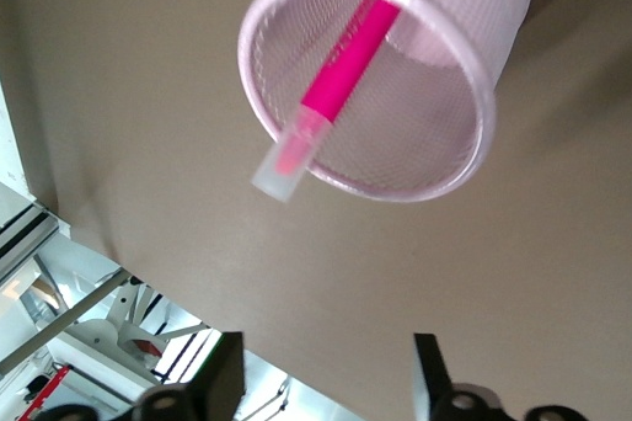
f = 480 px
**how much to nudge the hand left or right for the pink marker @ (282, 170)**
1.4 centimetres to the left

